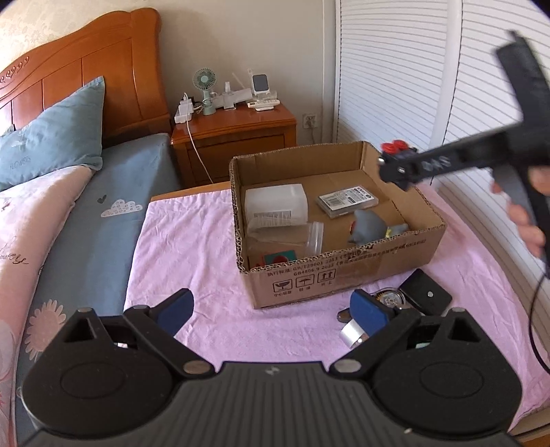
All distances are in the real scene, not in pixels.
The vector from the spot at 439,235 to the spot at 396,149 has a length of 4.8 inches.
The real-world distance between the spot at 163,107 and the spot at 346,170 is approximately 32.6 inches.
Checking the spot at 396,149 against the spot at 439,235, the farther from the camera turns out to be the spot at 439,235.
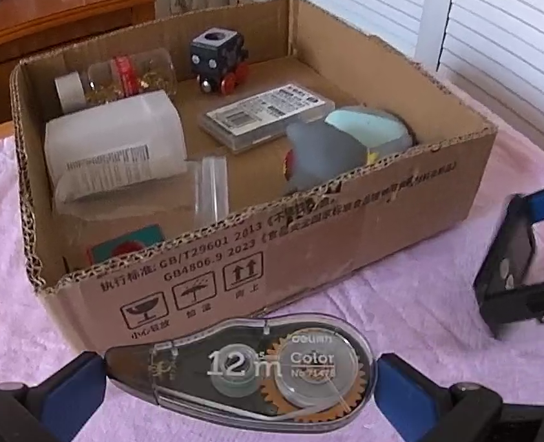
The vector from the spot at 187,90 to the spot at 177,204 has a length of 5.8 inches.
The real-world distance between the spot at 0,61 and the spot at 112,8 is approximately 8.8 inches.
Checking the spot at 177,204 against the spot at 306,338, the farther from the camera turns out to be the spot at 177,204.
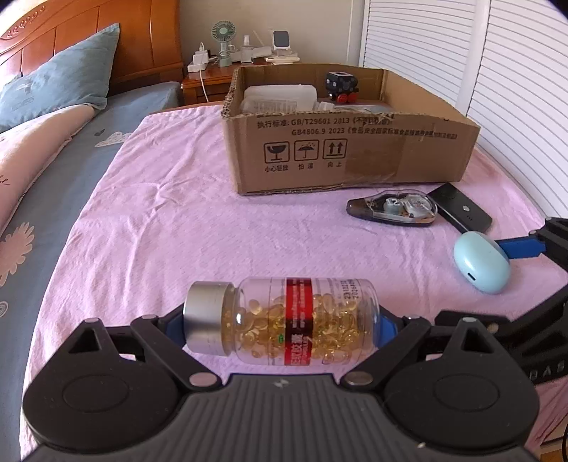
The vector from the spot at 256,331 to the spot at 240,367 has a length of 1.5 inches.
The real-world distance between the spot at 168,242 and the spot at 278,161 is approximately 4.3 inches.
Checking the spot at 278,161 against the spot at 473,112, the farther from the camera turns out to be the spot at 473,112.
